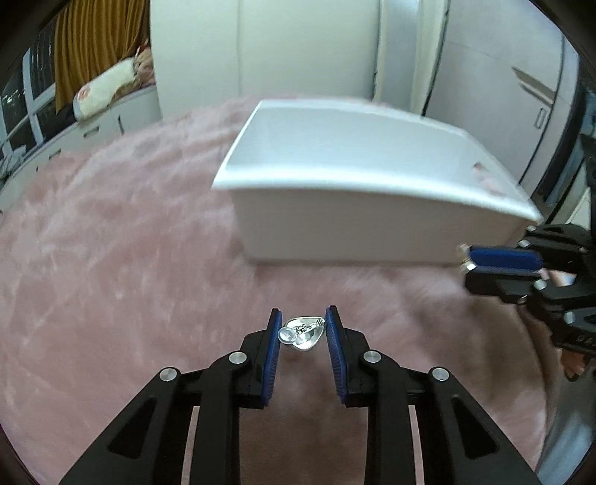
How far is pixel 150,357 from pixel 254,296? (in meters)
Approximately 0.103 m.

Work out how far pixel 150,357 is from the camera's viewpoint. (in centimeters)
Approximately 14.0 cm.

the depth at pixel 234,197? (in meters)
Approximately 0.141 m.

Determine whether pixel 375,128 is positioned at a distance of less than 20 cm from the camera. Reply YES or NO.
NO.

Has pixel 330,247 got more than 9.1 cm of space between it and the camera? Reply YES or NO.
YES.

